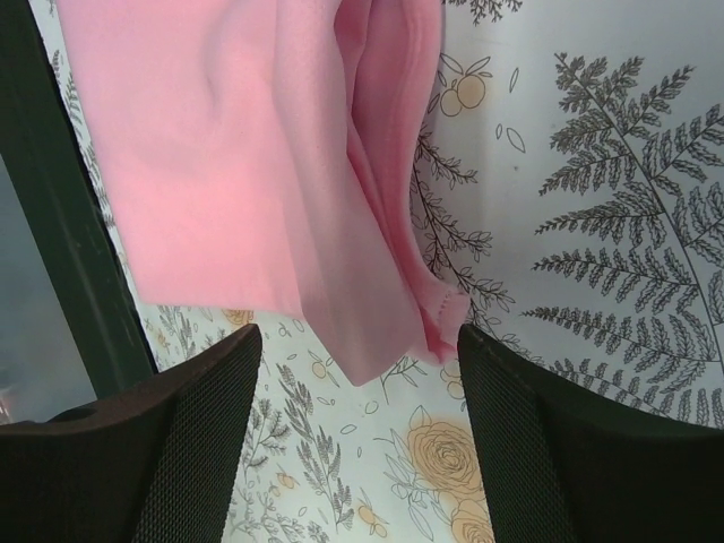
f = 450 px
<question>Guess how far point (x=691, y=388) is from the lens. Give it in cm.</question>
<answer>Point (x=691, y=388) sits about 13.5 centimetres away.</answer>
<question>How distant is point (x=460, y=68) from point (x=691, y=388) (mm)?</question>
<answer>Straight line: 124 millimetres.</answer>
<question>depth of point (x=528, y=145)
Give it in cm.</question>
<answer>Around 14.0 centimetres.</answer>
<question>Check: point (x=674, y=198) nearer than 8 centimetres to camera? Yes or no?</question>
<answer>No.</answer>
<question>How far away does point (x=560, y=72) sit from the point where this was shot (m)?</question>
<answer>0.129 metres, roughly.</answer>
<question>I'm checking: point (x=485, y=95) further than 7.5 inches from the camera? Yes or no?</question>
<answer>No.</answer>
